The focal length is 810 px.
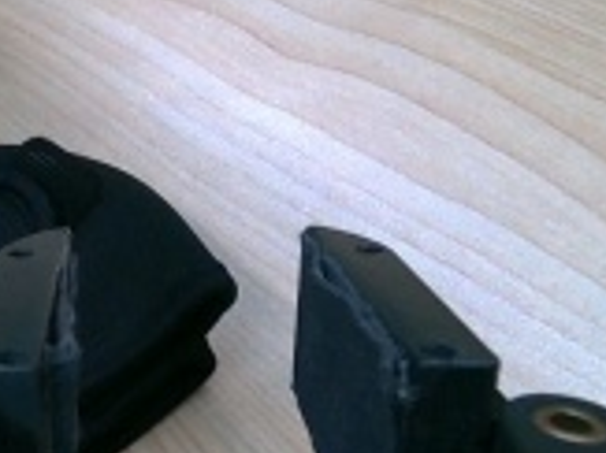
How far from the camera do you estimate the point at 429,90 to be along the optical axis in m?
0.214

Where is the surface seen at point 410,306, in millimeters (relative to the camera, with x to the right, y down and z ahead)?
(10, 8, 86)

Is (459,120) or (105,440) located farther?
(459,120)

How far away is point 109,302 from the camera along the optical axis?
15.9 cm

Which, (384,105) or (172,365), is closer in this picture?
(172,365)

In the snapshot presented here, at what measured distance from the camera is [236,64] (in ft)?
0.721

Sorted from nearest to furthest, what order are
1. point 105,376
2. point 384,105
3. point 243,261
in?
point 105,376, point 243,261, point 384,105

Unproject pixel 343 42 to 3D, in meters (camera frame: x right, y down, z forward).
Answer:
(0.010, -0.049, 0.222)

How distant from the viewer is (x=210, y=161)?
0.205m

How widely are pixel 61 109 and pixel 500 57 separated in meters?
0.114

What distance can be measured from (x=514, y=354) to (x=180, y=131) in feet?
0.312

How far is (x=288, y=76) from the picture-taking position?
217mm

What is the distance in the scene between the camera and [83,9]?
0.763ft

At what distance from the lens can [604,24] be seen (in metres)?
0.223

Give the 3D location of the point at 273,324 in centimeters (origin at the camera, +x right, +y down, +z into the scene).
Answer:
(-0.7, 2.2, 18.3)

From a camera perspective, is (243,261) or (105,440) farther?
(243,261)

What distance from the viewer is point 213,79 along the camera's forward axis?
21.8cm

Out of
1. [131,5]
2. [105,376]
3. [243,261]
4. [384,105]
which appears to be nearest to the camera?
[105,376]

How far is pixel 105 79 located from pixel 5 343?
0.518ft

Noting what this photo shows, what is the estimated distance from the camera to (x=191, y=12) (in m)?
0.230

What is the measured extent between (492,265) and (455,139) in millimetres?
34

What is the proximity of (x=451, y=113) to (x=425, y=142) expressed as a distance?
0.035ft
